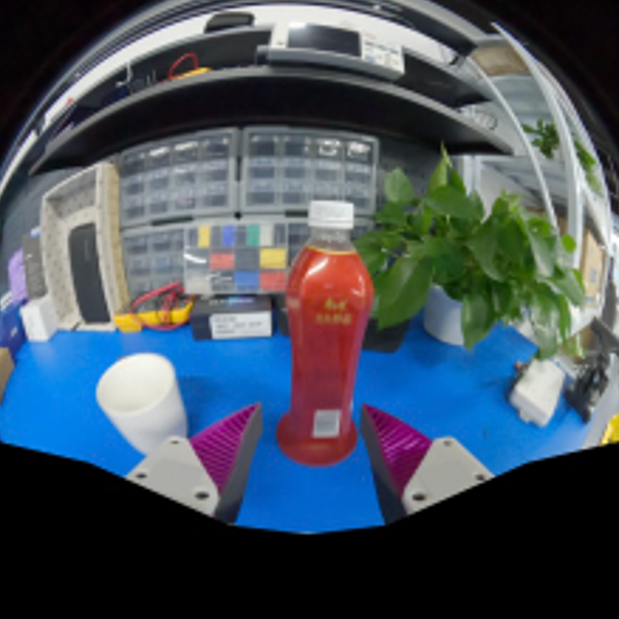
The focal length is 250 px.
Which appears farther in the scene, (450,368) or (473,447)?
(450,368)

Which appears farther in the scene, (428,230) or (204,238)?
(204,238)

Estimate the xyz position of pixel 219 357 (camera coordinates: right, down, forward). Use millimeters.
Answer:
(-140, 74, 361)

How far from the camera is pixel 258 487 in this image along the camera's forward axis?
178mm

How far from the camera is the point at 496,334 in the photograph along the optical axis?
17.63 inches

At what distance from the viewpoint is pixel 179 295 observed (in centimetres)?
44.2

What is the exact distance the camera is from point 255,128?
1.208 feet

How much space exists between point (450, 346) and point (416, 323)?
99 millimetres

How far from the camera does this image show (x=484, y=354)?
378mm

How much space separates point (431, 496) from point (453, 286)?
33.2cm

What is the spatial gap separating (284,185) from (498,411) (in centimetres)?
53.2

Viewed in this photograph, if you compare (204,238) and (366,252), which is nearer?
(366,252)

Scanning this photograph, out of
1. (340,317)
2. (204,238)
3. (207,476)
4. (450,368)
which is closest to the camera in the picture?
(207,476)

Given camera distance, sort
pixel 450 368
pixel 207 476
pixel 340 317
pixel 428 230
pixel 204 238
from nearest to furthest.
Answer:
pixel 207 476 → pixel 340 317 → pixel 428 230 → pixel 450 368 → pixel 204 238

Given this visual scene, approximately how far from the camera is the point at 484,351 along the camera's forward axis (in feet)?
1.266

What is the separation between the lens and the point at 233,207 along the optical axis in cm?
43.3

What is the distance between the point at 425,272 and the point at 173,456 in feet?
0.914

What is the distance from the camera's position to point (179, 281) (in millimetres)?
477

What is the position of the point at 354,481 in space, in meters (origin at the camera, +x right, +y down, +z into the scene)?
(0.042, 0.161, 0.186)

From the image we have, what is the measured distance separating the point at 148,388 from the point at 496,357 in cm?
55.6

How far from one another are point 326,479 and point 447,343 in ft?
1.150

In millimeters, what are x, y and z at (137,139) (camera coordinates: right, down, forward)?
(-461, -454, 400)

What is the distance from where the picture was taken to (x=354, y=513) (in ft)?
0.507
